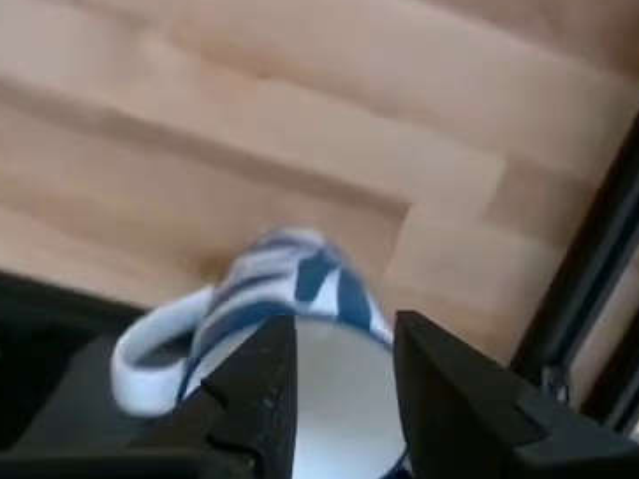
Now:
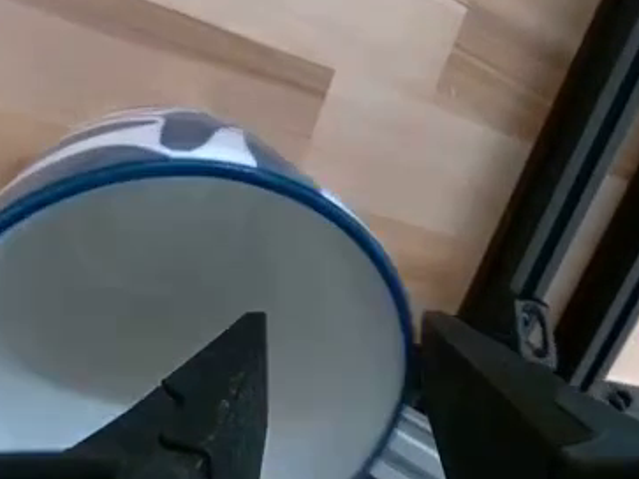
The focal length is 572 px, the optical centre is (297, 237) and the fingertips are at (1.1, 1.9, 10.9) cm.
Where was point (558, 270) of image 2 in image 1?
[586, 341]
